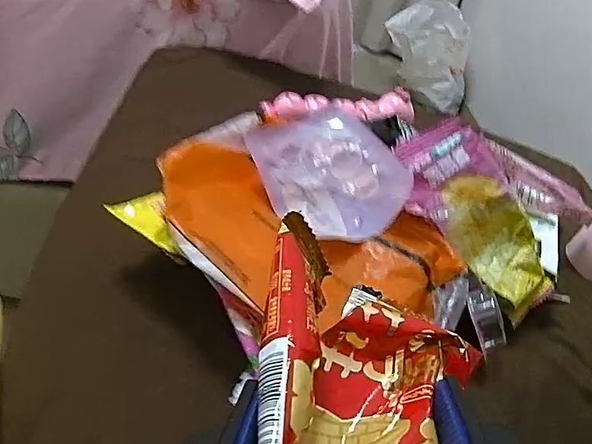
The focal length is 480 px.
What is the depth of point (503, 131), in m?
1.528
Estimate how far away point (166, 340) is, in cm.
20.6
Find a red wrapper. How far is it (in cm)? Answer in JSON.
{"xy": [290, 351], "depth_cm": 11.6}
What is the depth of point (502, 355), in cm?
27.8
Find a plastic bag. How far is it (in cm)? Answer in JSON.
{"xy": [428, 35], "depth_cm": 164.6}
